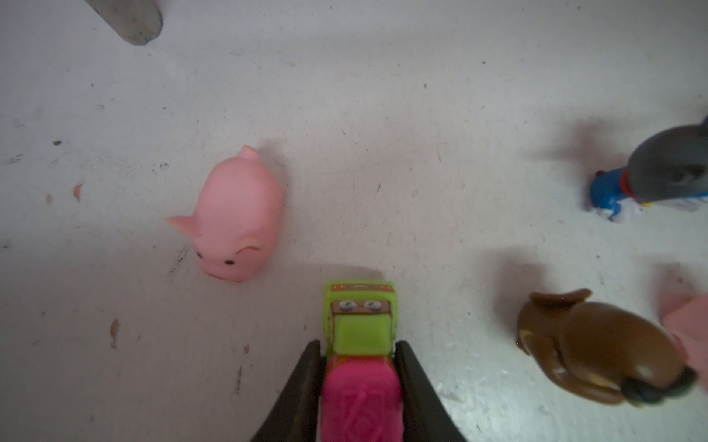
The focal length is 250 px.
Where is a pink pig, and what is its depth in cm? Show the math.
Location: (234, 218)
Opposite edges: (207, 179), (265, 261)
Apparent span = sqrt((265 - 207)^2 + (261 - 179)^2) = 100 px
Physical span: about 3.7 cm
Depth = focal length * physical span / apparent span = 250 * 3.7 / 100 = 9.2 cm
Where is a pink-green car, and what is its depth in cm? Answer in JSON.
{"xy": [360, 337], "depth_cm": 8.0}
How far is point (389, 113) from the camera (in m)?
0.126
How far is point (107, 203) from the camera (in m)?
0.114
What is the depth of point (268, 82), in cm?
12.7
